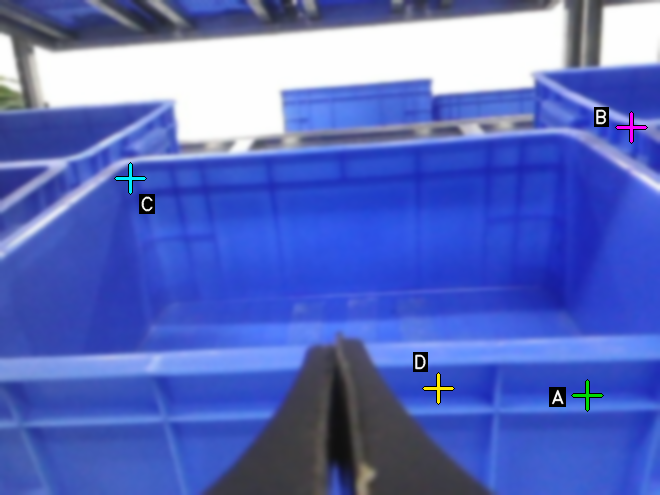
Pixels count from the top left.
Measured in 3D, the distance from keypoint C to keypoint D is 38.6 cm.
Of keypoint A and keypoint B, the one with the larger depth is keypoint B.
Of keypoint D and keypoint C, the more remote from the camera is keypoint C.
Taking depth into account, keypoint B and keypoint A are 36.3 cm apart.
